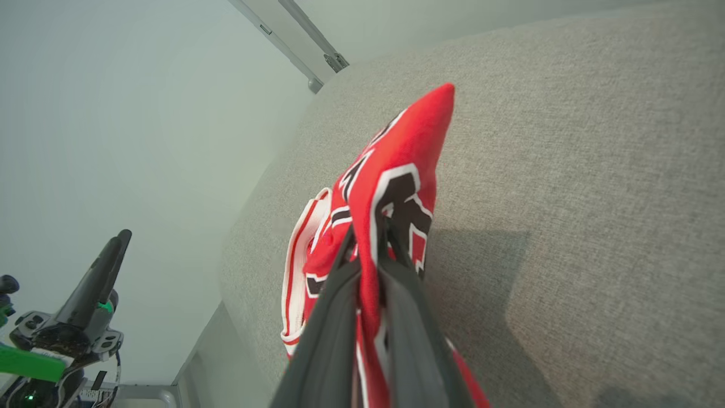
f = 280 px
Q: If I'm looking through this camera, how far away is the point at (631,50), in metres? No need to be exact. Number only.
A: 0.16
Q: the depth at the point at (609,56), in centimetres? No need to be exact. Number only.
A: 17
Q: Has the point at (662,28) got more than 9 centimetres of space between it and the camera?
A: Yes
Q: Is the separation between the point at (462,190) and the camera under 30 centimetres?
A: Yes
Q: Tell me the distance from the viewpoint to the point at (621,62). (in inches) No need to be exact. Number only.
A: 6
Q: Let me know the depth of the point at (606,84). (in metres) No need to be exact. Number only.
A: 0.16
